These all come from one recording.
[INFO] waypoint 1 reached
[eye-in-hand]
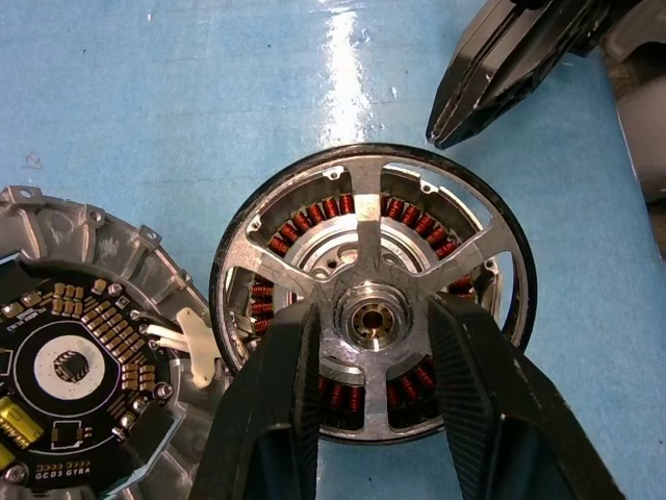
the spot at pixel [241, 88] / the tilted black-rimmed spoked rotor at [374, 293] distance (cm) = 15
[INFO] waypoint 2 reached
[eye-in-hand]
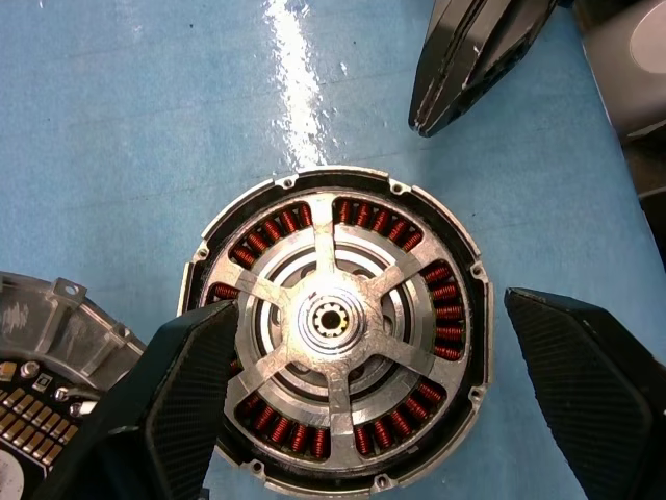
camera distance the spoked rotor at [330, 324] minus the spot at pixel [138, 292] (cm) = -4
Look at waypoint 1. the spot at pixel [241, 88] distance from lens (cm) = 20
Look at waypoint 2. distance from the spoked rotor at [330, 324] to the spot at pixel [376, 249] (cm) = 3
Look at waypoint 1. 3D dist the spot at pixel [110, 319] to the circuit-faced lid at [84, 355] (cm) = 1
